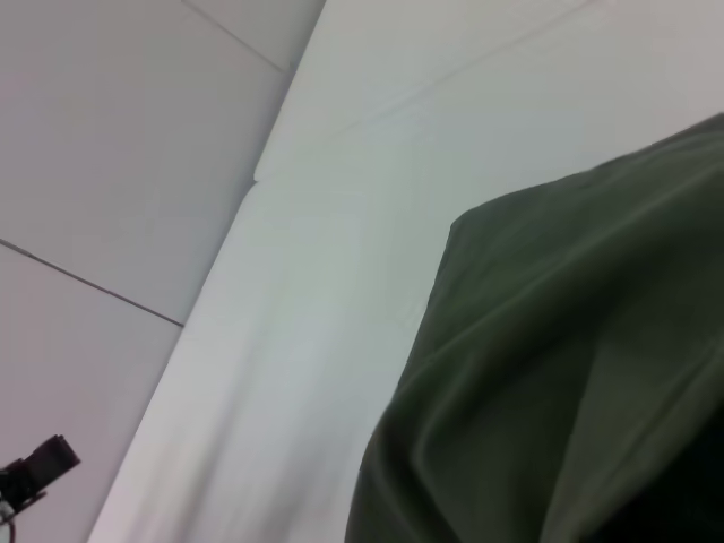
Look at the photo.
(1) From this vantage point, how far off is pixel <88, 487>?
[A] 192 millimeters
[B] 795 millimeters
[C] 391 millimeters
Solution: B
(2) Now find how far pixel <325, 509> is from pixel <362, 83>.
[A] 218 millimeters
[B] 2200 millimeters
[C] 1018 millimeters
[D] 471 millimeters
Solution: D
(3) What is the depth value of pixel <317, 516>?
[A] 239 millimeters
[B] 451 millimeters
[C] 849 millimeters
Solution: B
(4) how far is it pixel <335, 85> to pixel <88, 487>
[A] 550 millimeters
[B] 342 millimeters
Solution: A
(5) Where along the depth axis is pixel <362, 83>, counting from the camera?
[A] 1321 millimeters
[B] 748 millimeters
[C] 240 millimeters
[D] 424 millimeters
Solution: B
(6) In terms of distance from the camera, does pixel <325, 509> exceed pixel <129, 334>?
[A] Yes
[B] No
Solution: B
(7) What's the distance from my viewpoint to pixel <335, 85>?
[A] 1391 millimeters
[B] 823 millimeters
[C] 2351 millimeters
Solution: B
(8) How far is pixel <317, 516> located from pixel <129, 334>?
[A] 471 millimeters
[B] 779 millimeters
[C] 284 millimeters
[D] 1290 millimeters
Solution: A
